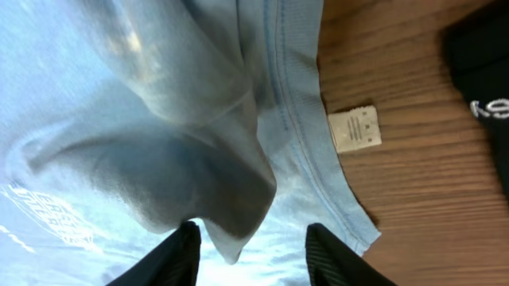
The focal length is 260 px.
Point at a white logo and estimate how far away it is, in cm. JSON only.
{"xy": [495, 110], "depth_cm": 10.4}
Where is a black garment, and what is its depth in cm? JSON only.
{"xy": [475, 44], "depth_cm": 9.6}
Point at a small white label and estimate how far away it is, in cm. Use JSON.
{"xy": [352, 124], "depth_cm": 13.7}
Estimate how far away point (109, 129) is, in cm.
14.6
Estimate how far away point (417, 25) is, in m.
0.105
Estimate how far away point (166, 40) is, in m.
0.098
